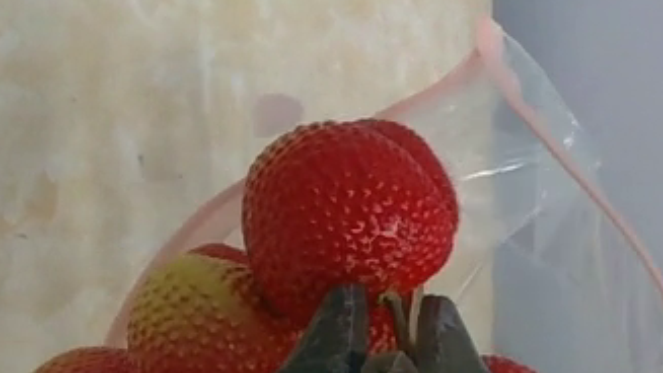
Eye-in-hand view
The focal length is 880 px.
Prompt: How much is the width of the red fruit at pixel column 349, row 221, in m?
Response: That'd be about 0.038 m.

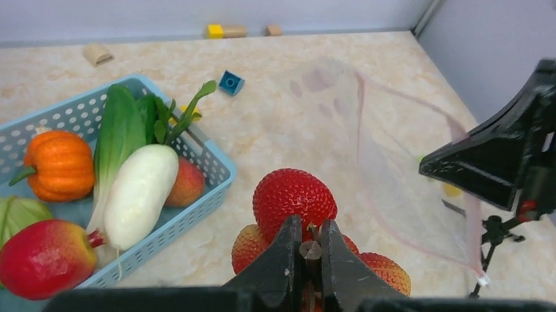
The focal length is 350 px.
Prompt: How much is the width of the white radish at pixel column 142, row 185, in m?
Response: That'd be about 0.055 m.

